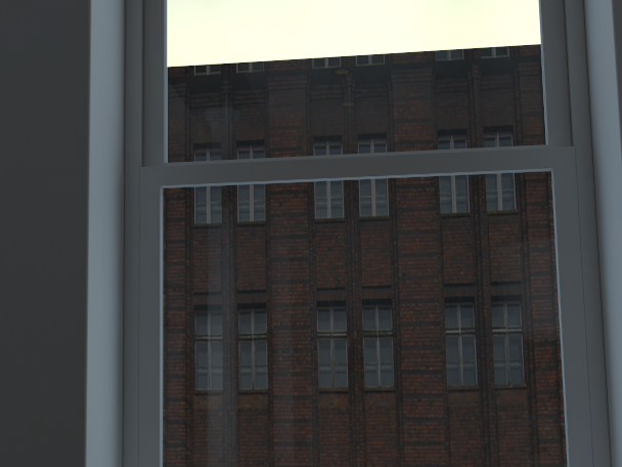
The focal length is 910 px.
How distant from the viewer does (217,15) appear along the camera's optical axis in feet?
9.73

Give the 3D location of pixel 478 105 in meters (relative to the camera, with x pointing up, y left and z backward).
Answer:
(0.39, -0.51, -2.83)

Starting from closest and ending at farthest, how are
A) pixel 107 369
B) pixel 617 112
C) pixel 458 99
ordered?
pixel 617 112
pixel 107 369
pixel 458 99

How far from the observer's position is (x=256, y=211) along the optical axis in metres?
2.81

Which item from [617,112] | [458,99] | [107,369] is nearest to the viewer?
[617,112]

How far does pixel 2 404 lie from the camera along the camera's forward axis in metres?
2.43

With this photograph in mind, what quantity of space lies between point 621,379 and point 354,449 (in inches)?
30.5

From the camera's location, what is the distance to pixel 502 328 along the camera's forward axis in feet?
8.77

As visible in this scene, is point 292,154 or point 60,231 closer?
point 60,231

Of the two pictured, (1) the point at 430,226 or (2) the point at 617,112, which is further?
(1) the point at 430,226

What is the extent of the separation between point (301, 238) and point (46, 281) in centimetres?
77

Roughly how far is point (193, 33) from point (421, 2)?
2.41ft

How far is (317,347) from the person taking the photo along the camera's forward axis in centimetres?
271

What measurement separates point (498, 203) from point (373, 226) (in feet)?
1.24

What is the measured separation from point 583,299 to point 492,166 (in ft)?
1.56

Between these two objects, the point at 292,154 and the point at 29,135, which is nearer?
the point at 29,135

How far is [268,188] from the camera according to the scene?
2.81 m

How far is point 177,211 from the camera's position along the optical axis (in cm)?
283

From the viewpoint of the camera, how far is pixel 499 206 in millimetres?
2736

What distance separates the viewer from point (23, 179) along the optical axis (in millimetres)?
2538

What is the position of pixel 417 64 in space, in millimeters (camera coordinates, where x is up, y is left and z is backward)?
(527, -333, -2874)

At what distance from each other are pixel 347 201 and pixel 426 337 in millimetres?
476

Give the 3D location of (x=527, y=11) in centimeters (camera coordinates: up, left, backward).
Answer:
(68, -67, -287)
